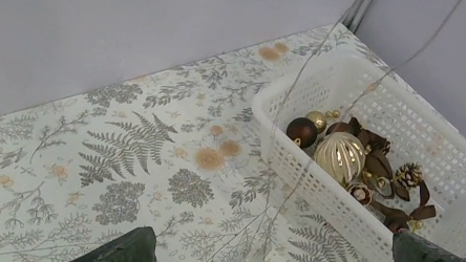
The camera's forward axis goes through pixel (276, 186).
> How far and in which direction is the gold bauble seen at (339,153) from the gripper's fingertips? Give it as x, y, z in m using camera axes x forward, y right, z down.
0.422, 0.090, -0.065
